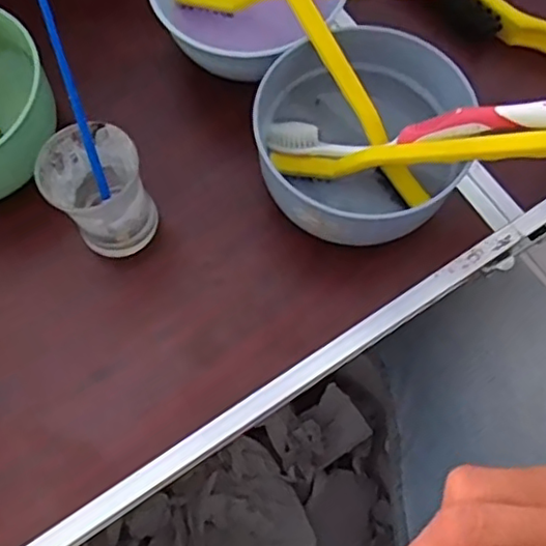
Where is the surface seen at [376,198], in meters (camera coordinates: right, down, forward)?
(0.057, -0.041, 0.353)

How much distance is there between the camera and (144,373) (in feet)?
1.091

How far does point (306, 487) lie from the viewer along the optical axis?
0.745 meters

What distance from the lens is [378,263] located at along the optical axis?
14.05 inches

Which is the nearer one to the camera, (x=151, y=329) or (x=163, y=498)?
(x=151, y=329)

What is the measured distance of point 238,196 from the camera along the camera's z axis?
14.56 inches

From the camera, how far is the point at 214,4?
38.0cm

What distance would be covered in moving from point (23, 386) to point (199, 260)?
114 mm

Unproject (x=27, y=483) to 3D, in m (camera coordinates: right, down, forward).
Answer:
(-0.121, 0.103, 0.317)

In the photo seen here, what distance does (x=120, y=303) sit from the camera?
0.348 m

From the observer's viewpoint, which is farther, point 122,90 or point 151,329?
point 122,90

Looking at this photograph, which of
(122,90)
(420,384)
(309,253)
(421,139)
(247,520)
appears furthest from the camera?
(247,520)

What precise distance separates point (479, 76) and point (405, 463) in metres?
0.265

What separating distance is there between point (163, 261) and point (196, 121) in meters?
0.092

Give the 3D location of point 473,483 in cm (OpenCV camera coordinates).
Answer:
(6.9, 7.2, 22.5)

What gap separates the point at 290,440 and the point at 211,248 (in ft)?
1.538

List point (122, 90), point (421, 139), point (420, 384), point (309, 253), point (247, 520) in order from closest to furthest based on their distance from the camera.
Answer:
point (421, 139) → point (309, 253) → point (122, 90) → point (420, 384) → point (247, 520)

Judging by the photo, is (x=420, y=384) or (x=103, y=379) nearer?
(x=103, y=379)

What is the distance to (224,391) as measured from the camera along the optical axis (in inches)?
13.03

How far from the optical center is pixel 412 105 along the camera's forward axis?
366mm

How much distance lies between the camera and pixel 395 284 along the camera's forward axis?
0.356 metres

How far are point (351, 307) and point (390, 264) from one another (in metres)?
0.032
